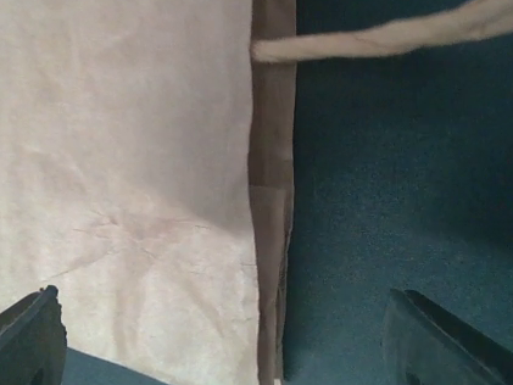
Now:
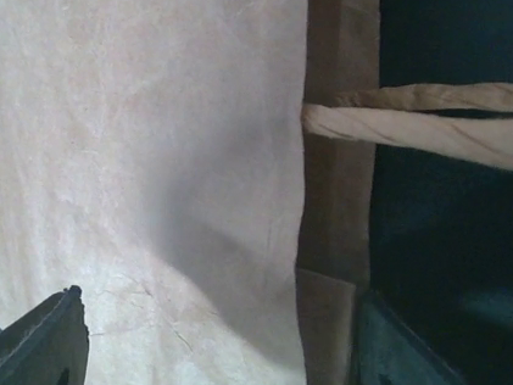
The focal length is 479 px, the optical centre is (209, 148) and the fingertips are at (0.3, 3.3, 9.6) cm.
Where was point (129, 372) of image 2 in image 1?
[93, 301]
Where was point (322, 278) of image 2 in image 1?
[260, 189]
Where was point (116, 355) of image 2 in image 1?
[80, 288]
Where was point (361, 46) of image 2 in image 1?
[282, 12]
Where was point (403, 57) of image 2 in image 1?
[313, 18]
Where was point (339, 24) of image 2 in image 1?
out of view
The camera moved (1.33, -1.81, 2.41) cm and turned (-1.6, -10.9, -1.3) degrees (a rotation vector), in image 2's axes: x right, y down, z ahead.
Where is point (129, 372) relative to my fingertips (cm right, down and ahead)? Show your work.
Same point in image 1: (93, 301)
Lens distortion: small
Corrected for the turn = (93, 301) rotated by (1.6, 10.9, 1.3) degrees = (184, 281)
Parallax in y = 281 - 372 = -91 px
Pixels from centre = 281 - 148 = 133 px
Depth = (focal length * move down - pixels from centre * move ahead) / parallax = (479 * (-1.81) - 133 * 2.41) / (-91) = (-866.99 - 320.53) / (-91) = -1187.52 / (-91) = 13.0 cm
Right of the camera = (x - centre x) * depth / focal length = (129 - 209) * 13.0 / 479 = -2.2 cm
Down from the camera = (y - centre y) * depth / focal length = (372 - 148) * 13.0 / 479 = 6.1 cm
Offset = (right, down, depth) - fingertips = (-2.2, 6.1, 13.0) - (0.3, 3.3, 9.6) = (-2.5, 2.8, 3.4) cm
If I closed now, would that point be between the fingertips? no
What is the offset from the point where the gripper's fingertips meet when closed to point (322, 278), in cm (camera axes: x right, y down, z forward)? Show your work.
Same point in image 1: (260, 189)
Lens distortion: small
Corrected for the turn = (260, 189) rotated by (1.6, 10.9, 1.3) degrees = (354, 179)
Parallax in y = 179 - 278 = -99 px
Pixels from centre = 179 - 148 = 31 px
Depth = (focal length * move down - pixels from centre * move ahead) / parallax = (479 * (-1.81) - 31 * 2.41) / (-99) = (-866.99 - 74.71) / (-99) = -941.7 / (-99) = 9.5 cm
Right of the camera = (x - centre x) * depth / focal length = (322 - 209) * 9.5 / 479 = 2.2 cm
Down from the camera = (y - centre y) * depth / focal length = (278 - 148) * 9.5 / 479 = 2.6 cm
Offset = (right, down, depth) - fingertips = (2.2, 2.6, 9.5) - (0.3, 3.3, 9.6) = (1.9, -0.7, -0.1) cm
If I closed now, would that point be between the fingertips? yes
